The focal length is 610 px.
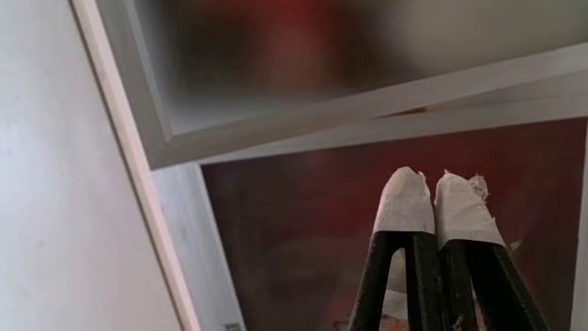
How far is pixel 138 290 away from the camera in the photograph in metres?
1.263

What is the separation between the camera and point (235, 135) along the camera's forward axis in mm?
716

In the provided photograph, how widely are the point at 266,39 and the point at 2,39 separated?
1.560 ft

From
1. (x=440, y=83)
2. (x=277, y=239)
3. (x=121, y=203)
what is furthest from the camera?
(x=121, y=203)

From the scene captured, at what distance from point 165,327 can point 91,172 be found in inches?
14.67

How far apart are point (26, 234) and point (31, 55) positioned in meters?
0.350

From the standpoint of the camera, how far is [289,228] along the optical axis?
0.929 m

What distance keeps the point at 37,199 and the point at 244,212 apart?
46.9 centimetres

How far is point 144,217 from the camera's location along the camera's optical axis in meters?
1.186

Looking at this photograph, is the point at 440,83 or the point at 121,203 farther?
the point at 121,203

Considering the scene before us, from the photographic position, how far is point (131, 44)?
649 mm

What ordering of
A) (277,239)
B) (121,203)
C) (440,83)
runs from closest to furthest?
(440,83) → (277,239) → (121,203)

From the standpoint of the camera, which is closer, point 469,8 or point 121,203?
point 469,8

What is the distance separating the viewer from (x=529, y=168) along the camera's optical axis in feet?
2.825

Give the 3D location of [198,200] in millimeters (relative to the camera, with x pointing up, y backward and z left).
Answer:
(-53, -912, 136)

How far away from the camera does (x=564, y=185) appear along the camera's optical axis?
0.870m

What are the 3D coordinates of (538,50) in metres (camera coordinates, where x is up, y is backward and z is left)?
(0.158, -0.810, -0.333)

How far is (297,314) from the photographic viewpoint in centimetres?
100.5

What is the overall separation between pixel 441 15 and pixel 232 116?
0.315 metres

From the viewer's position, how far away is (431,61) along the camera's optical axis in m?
0.830

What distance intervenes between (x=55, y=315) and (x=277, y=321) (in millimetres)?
540

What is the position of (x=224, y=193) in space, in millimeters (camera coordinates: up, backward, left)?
(-41, -906, 97)

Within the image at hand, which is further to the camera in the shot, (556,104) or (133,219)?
(133,219)
